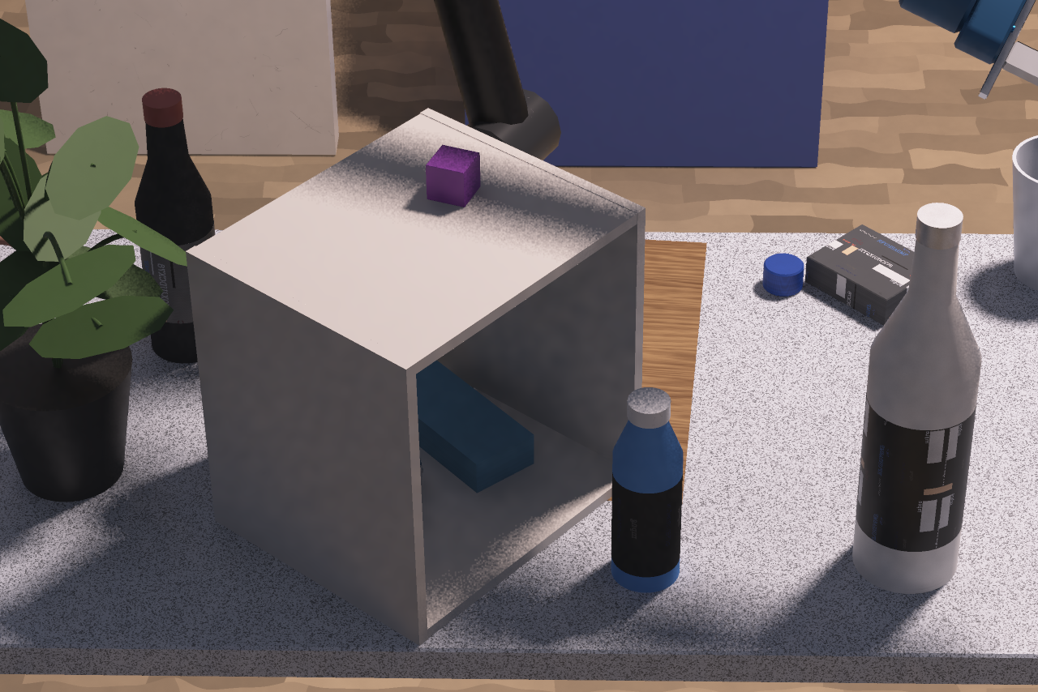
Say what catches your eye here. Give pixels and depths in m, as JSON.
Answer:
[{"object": "cylinder", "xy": [782, 275], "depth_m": 2.123}, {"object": "cube", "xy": [452, 176], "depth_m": 1.798}]

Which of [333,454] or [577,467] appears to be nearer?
[333,454]

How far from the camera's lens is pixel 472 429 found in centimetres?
194.0

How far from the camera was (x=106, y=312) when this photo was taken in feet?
5.908

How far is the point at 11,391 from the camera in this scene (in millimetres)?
1882

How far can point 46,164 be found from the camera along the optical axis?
3.750 m

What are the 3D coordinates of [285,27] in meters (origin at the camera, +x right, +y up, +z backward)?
(-0.329, 0.450, -3.629)

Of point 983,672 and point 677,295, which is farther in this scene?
point 677,295

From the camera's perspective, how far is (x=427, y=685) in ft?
9.438

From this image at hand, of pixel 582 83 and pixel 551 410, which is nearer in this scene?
pixel 551 410

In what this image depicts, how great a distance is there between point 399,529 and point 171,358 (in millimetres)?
393

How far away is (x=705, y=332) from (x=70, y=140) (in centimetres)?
62.0

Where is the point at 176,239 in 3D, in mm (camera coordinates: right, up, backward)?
(-266, 83, -2001)

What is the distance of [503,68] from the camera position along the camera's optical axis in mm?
1980

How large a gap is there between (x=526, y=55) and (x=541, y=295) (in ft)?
5.706

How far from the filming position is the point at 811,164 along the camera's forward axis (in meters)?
3.712

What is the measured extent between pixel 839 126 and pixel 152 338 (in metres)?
1.918

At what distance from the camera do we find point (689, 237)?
2.207 meters
